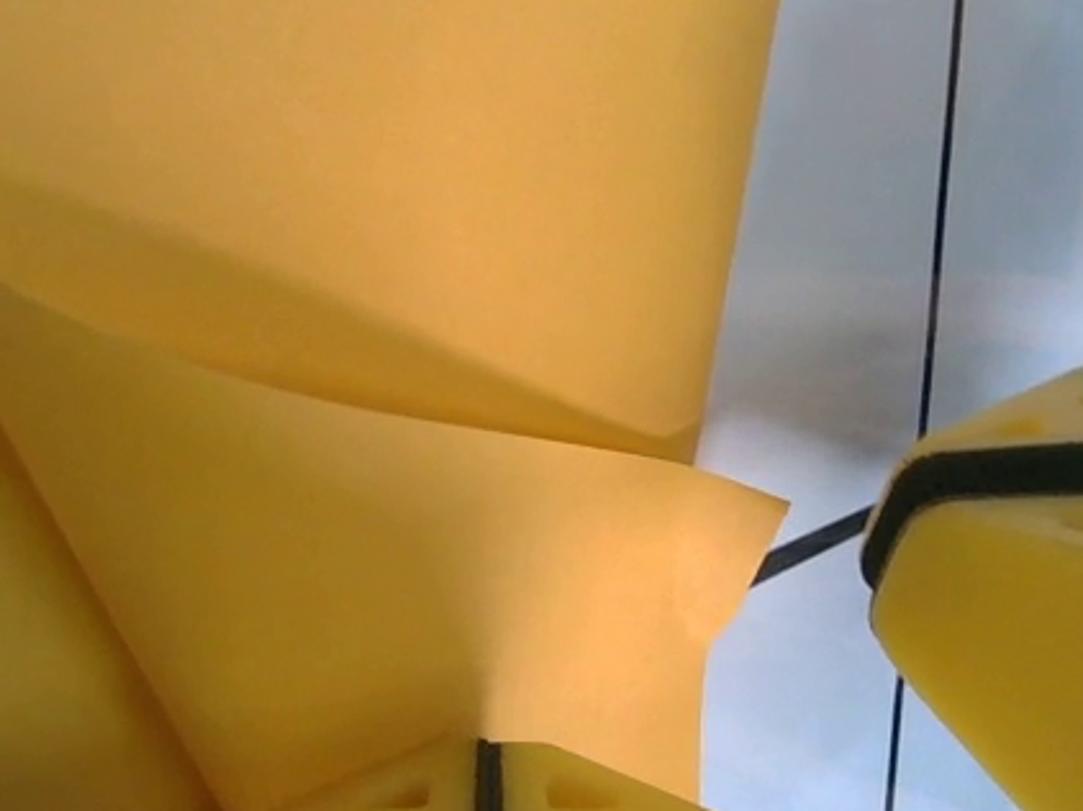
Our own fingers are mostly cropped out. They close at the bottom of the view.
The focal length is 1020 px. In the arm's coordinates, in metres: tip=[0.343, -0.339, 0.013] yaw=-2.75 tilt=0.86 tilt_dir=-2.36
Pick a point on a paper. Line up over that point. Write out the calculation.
Paper: pixel (301, 183)
Where the gripper would land: (457, 772)
Offset right in the picture ≈ -0.016 m
Offset up in the picture ≈ 0.054 m
Picture right, in the arm's axes = (cos(yaw), sin(yaw)) = (cos(-2.75), sin(-2.75)) = (-0.924, -0.382)
Picture up, in the arm's axes = (-sin(yaw), cos(yaw)) = (0.382, -0.924)
Move = offset right * picture right + offset up * picture up = -0.016 * (-0.924, -0.382) + 0.054 * (0.382, -0.924) = (0.035, -0.044) m
New position = tip + move = (0.343, -0.339) + (0.035, -0.044) = (0.378, -0.383) m
Length of the move = sqrt(0.035^2 + (-0.044)^2) = 0.056 m
Lined up to begin with (within 0.02 m)? 0.056 >= 0.02, so no
